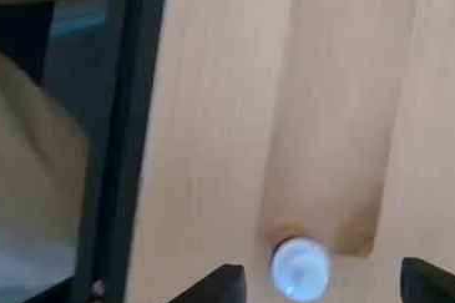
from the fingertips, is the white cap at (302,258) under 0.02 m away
Yes.
